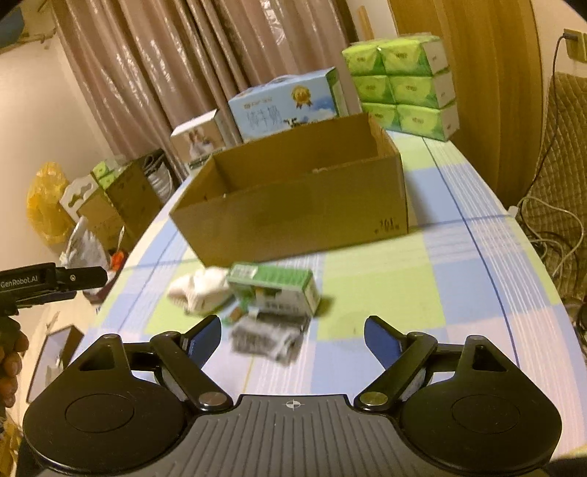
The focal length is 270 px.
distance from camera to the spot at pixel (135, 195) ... 1269 millimeters
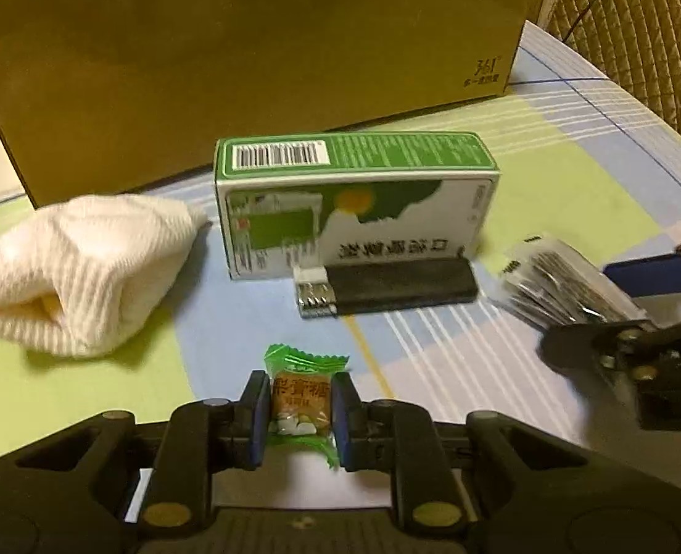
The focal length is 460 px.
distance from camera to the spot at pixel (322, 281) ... 192 millimeters
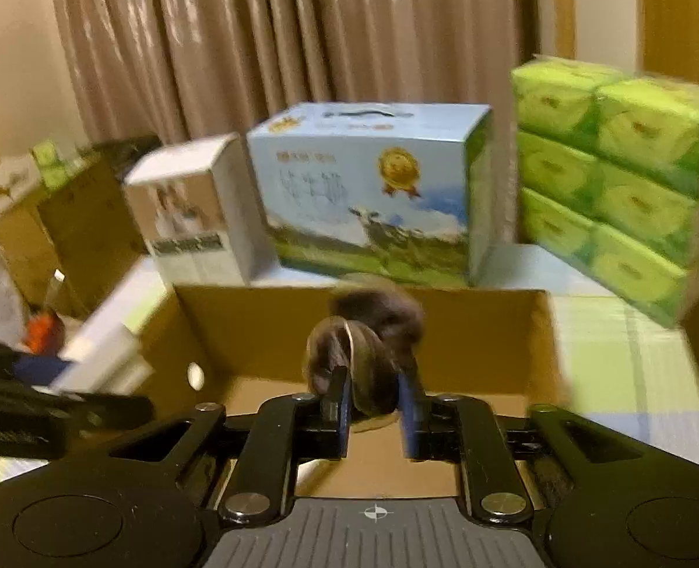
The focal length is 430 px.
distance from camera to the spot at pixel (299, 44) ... 1209 millimeters
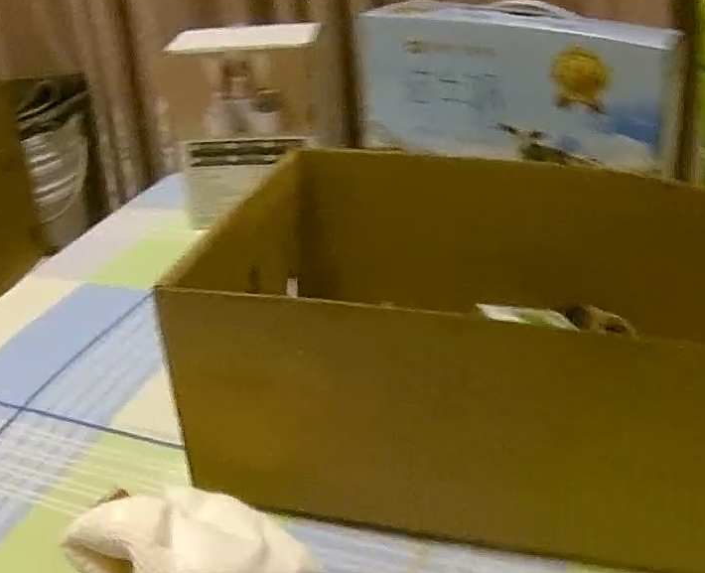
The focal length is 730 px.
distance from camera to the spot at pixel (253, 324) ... 322 millimeters
